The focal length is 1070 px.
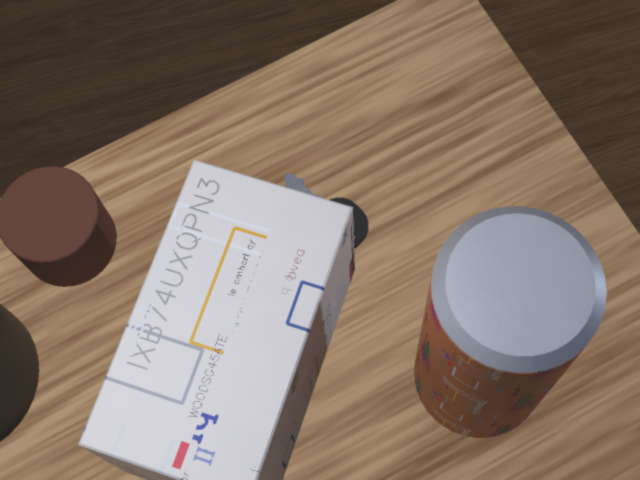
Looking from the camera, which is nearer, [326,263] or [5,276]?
[326,263]

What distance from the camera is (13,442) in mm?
447

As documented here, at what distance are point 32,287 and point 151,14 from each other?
55.52 inches

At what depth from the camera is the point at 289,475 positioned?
438 mm

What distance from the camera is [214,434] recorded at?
0.37 m

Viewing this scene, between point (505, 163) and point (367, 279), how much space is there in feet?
0.27

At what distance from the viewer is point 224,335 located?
1.242 feet

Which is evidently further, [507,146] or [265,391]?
[507,146]

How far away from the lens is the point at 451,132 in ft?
1.59

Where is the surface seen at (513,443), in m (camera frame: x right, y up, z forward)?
(0.079, -0.084, 0.438)

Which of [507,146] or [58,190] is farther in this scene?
[507,146]

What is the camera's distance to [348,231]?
0.40 meters

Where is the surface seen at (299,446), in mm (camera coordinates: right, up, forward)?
(-8, -85, 441)

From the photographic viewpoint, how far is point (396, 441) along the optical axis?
0.44 meters

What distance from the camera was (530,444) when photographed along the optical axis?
0.44 m

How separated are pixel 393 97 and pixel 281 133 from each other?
54 mm

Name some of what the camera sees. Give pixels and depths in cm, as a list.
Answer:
- can (505, 318): 31.8 cm

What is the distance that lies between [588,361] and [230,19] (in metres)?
1.44
